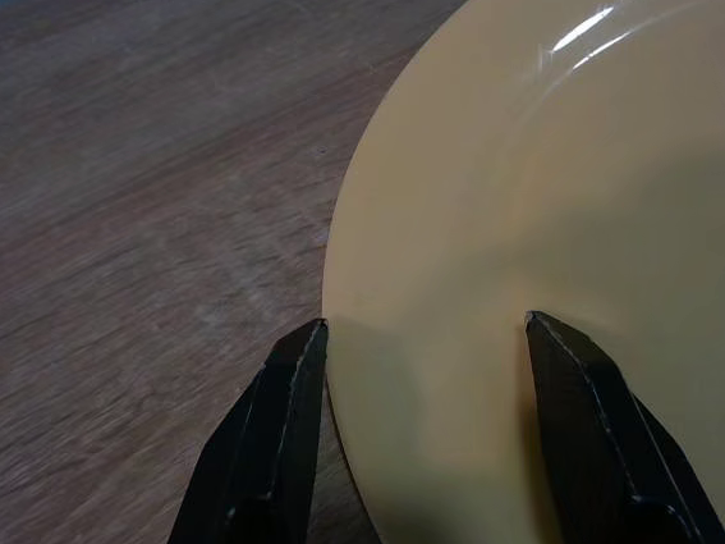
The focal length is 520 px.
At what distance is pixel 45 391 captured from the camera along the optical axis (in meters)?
0.118

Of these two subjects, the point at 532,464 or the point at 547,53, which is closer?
the point at 532,464

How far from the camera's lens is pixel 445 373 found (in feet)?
0.327

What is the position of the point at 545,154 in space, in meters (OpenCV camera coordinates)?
(0.044, -0.028, 0.122)

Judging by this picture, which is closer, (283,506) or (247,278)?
(283,506)

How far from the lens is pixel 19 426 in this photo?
4.48 inches

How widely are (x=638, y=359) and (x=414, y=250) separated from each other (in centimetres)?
5.0

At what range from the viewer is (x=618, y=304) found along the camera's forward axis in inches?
4.16

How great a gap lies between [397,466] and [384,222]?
0.051 meters

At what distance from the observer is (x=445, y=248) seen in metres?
0.111

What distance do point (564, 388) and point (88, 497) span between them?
0.304ft

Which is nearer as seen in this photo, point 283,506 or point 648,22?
point 283,506

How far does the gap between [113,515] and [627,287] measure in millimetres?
112

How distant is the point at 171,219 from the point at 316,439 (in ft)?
0.259

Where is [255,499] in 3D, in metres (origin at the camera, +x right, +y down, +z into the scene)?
(-0.014, 0.029, 0.067)

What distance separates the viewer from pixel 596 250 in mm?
111

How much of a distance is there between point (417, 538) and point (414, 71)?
0.345ft

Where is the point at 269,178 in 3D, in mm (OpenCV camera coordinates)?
(-26, -26, 147)

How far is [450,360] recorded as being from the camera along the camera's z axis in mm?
101

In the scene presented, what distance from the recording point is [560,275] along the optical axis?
0.361 feet

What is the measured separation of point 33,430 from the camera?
0.113 meters
